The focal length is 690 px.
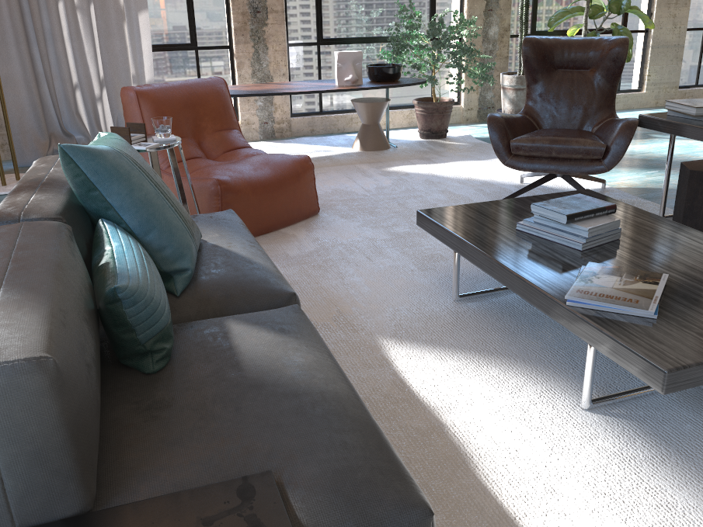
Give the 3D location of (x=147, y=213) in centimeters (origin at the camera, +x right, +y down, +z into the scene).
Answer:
(-59, -14, 201)

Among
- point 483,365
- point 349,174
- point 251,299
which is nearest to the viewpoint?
point 251,299

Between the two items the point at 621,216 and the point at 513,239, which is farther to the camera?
the point at 621,216

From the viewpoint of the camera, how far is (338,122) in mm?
6480

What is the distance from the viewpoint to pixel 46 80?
5342mm

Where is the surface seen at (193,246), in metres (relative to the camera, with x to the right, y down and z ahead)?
(-0.49, -0.05, 2.13)

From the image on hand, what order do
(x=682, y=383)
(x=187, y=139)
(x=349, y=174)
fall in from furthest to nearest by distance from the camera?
(x=349, y=174) → (x=187, y=139) → (x=682, y=383)

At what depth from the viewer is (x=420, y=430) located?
6.58ft

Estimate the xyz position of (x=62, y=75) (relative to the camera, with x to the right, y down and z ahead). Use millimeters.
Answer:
(-2227, -1449, 5345)

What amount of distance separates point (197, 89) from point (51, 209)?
2323 mm

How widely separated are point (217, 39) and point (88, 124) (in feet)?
4.31

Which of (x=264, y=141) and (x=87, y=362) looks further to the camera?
(x=264, y=141)

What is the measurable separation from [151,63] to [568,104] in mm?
3297

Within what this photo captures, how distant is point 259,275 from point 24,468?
3.70ft

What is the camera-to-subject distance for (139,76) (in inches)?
219

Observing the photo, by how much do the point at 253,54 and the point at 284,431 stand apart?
5.15 meters

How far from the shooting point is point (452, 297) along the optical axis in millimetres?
2827

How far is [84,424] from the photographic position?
3.87 ft

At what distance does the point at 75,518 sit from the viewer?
3.78ft

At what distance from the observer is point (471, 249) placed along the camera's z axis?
2560mm

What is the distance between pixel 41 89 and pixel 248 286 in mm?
4200

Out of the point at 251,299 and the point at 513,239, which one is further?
the point at 513,239

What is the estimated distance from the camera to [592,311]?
6.57 ft
